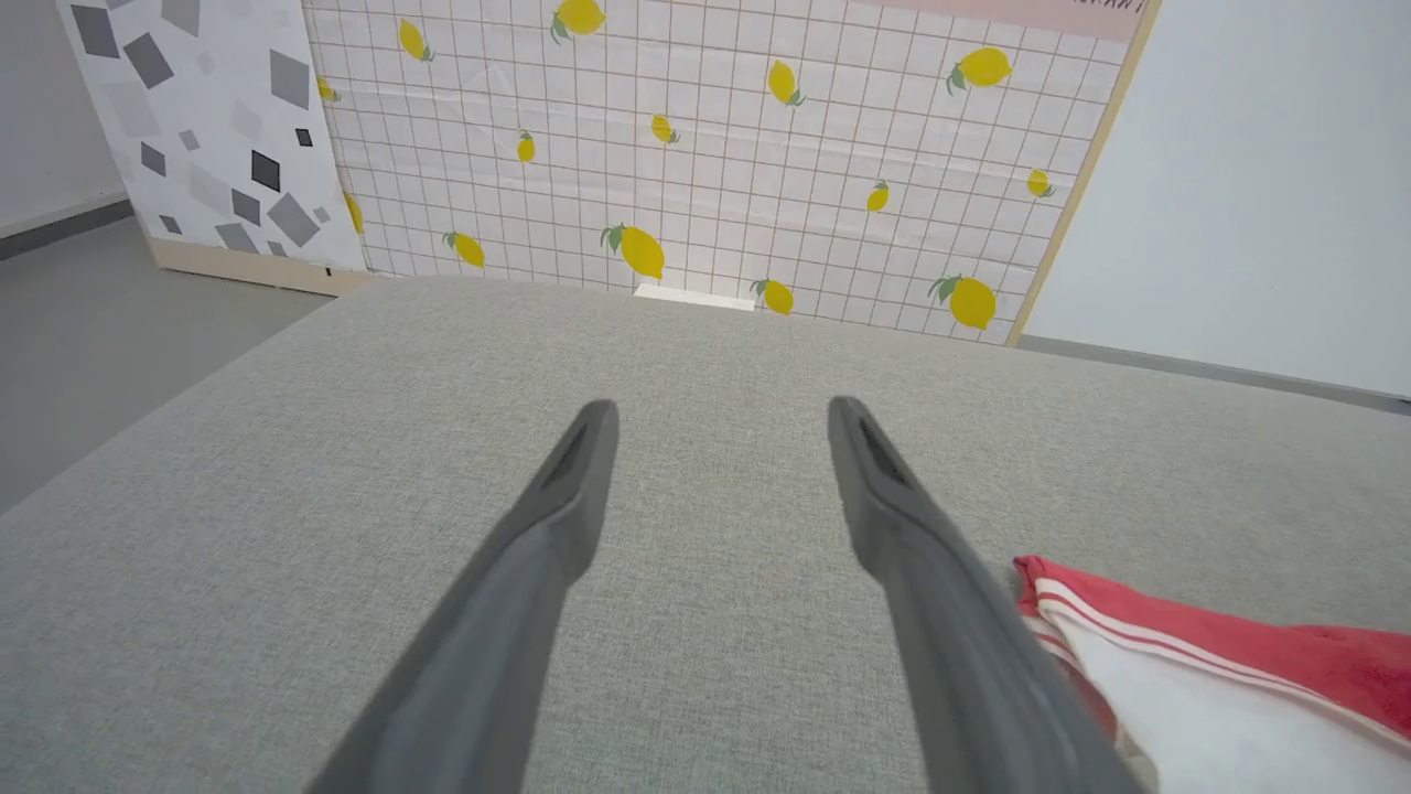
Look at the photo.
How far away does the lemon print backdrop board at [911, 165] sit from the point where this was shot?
Approximately 82.1 cm
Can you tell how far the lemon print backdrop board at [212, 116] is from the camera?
Approximately 92.2 cm
